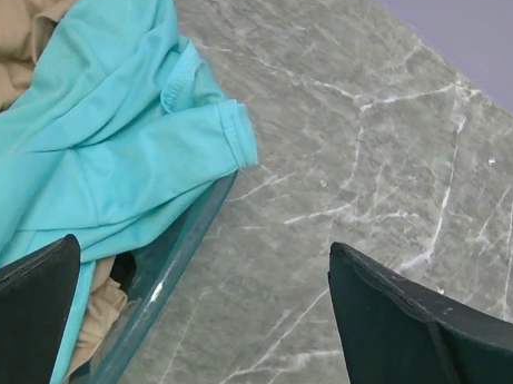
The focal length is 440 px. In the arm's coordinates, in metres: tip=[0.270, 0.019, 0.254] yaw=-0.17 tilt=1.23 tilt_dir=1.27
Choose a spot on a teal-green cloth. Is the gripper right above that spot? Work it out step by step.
Teal-green cloth: pixel (124, 127)
Going straight down, the gripper lands at: (123, 301)
Offset right in the image ≈ -0.014 m
Offset up in the image ≈ 0.129 m
Image right, in the arm's axes = (cos(yaw), sin(yaw)) = (cos(-0.17), sin(-0.17)) = (0.986, -0.169)
Image up, in the arm's axes = (-sin(yaw), cos(yaw)) = (0.169, 0.986)
Move = offset right × image right + offset up × image up = -0.014 × (0.986, -0.169) + 0.129 × (0.169, 0.986) = (0.008, 0.130) m
Goal = tip + move = (0.270, 0.019) + (0.008, 0.130) = (0.278, 0.149) m
Length of the move = √(0.008² + 0.130²) = 0.130 m
Lined up (within 0.02 m)? 0.130 ≥ 0.02, so no
